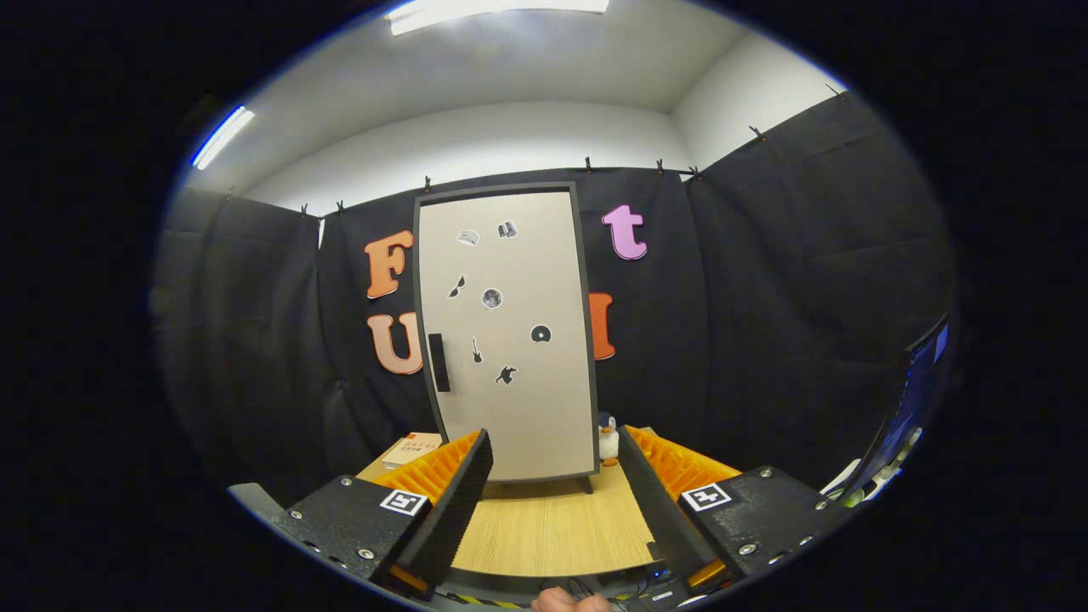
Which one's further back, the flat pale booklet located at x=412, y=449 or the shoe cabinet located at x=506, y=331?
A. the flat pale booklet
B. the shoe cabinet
A

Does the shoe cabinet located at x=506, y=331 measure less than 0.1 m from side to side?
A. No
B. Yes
A

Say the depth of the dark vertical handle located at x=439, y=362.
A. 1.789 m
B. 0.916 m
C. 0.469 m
C

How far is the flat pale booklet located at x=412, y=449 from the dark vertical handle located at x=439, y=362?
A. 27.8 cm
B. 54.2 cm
B

